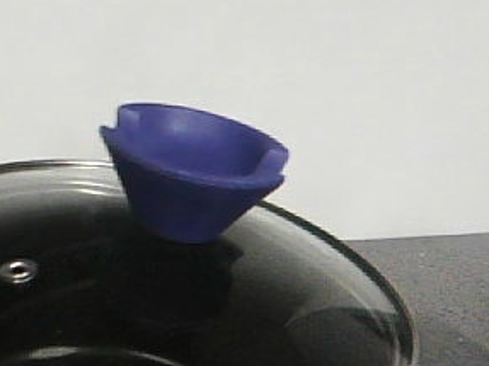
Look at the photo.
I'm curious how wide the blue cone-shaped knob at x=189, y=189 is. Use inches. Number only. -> 1.8
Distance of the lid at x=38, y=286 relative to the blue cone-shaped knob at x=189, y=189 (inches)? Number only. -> 2.1
